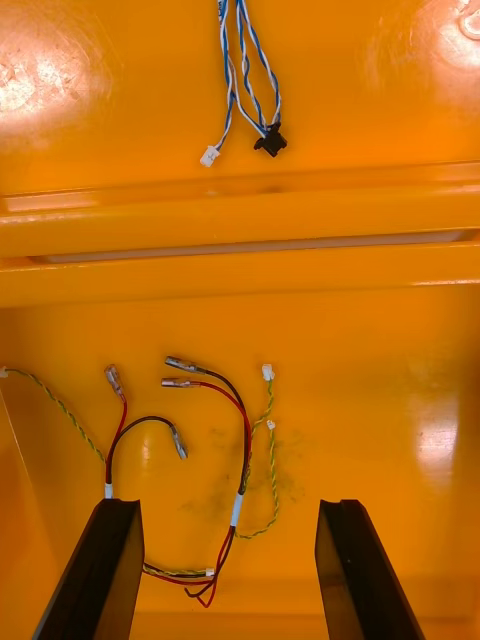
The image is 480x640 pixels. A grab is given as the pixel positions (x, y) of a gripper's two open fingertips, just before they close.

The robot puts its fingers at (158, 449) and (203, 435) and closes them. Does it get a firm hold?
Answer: Yes

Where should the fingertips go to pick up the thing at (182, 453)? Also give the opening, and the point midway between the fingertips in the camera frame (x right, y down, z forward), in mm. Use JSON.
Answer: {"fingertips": [[159, 445], [201, 435]], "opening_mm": 27, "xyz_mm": [-31, 72, 235]}

